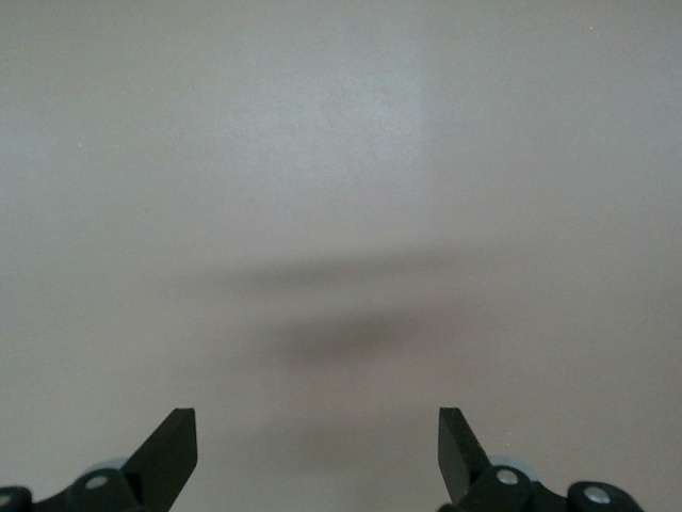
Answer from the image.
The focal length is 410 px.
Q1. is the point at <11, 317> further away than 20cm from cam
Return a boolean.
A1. True

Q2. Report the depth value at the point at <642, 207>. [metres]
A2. I'd say 0.470m.

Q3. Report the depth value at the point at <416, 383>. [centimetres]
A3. 50.8cm or so.

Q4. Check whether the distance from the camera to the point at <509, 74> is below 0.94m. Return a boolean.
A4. True

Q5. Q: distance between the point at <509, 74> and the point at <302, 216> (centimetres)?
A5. Approximately 27.5cm.

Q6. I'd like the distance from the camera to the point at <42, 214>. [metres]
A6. Around 0.472m.

